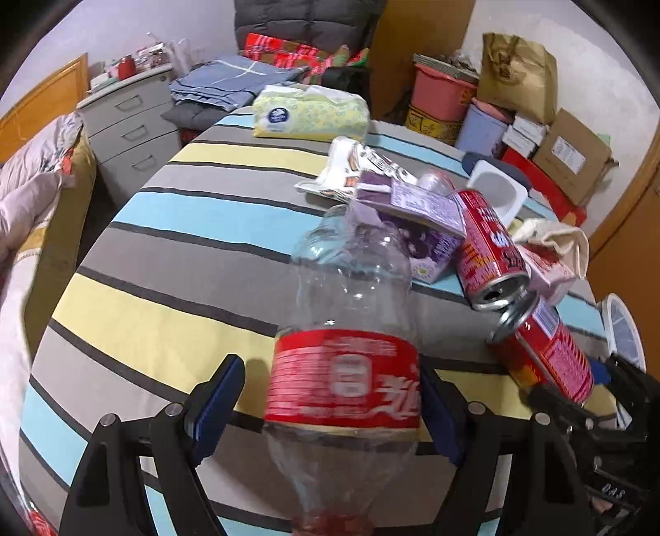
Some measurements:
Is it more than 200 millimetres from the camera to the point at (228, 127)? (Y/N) Y.
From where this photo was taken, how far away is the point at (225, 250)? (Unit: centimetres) 15.9 centimetres.
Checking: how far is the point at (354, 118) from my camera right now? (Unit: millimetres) 233 millimetres.
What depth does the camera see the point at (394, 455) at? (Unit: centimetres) 7.0 centimetres.
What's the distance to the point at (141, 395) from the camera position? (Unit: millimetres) 100 millimetres.
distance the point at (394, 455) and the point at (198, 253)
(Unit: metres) 0.160 metres.
